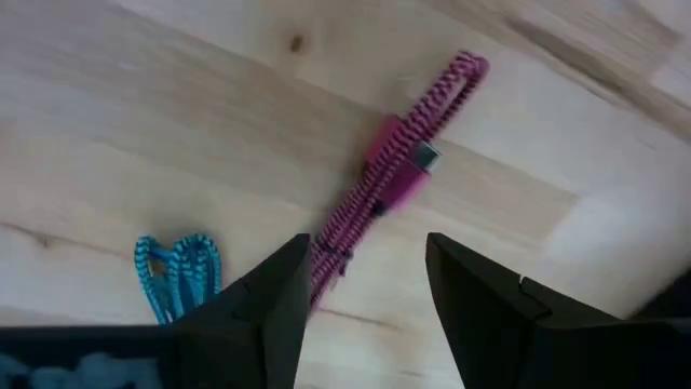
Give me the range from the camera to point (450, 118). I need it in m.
~0.108 m.

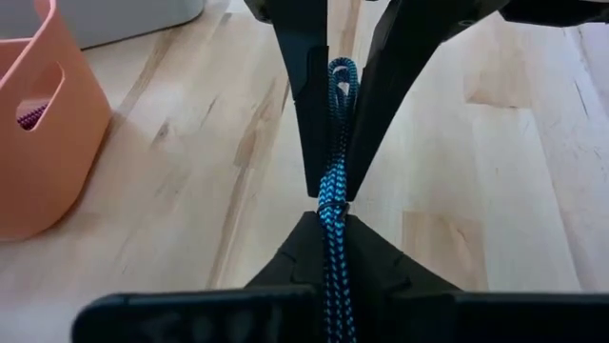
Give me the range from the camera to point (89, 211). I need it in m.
~0.191 m.

